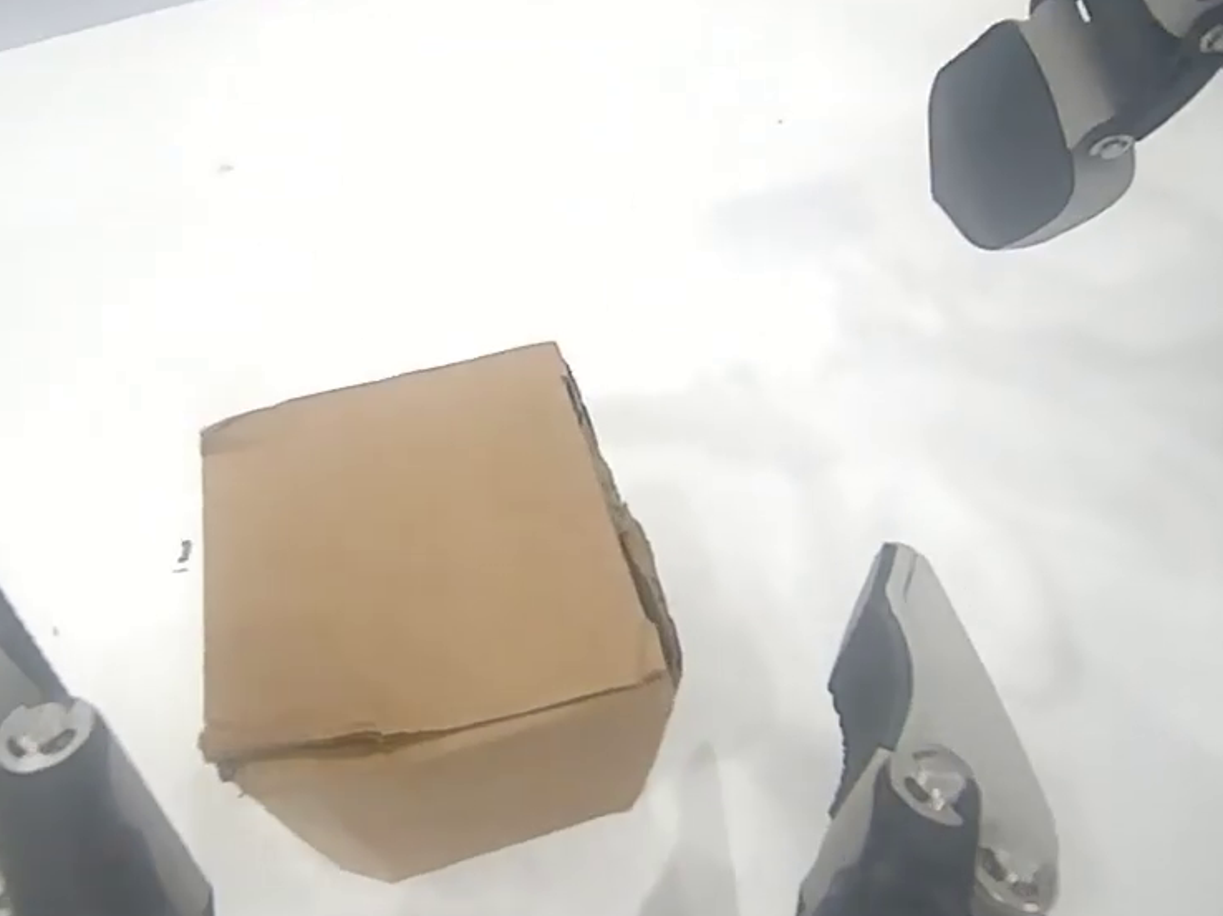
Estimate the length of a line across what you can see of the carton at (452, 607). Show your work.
Physical span ≈ 8.4 cm
Edges: (202, 684), (649, 547)
Span in the image = √((649 − 202)² + (684 − 547)²) = 468 px
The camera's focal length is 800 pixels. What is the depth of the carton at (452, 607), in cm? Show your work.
Distance from the camera = focal length × physical span ÷ span in the image = 800 × 8.4 ÷ 468 = 14.4 cm
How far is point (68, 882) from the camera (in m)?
0.065
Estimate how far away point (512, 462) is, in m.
0.158
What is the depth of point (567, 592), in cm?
14.2
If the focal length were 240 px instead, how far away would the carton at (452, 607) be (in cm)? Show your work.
Distance from the camera = focal length × physical span ÷ span in the image = 240 × 8.4 ÷ 468 = 4.3 cm
